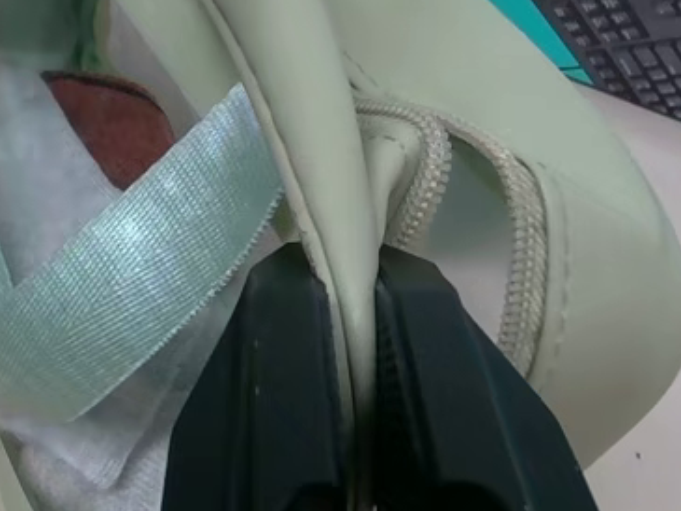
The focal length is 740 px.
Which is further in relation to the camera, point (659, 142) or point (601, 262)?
point (659, 142)

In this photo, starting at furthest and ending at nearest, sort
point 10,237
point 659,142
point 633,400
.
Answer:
point 659,142 > point 10,237 > point 633,400

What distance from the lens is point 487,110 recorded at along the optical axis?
0.112 m

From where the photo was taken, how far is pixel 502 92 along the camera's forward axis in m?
0.116

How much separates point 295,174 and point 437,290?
2.2cm

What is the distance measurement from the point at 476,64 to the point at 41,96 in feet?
0.415

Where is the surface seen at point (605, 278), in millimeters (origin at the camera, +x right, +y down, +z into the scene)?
(35, 3, 104)

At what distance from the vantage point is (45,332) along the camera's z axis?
0.111 m

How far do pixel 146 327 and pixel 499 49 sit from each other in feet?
0.240

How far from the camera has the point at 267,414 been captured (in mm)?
65

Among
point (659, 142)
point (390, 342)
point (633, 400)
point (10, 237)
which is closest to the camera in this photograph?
point (390, 342)

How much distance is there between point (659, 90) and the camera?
1.414 feet

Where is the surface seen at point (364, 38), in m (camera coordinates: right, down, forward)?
(0.004, -0.036, 0.121)

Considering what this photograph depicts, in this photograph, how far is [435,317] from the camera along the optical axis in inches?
2.97

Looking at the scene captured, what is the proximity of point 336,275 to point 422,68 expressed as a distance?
51 millimetres

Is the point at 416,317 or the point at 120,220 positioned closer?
the point at 416,317

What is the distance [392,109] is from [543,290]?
0.100 feet

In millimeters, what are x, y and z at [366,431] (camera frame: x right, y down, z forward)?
(2, 18, 77)

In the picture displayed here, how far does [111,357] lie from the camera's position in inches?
4.37

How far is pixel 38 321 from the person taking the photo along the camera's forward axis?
111 mm

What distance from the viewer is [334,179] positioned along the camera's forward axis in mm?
87

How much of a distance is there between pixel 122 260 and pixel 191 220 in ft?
0.043

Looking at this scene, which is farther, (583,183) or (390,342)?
(583,183)
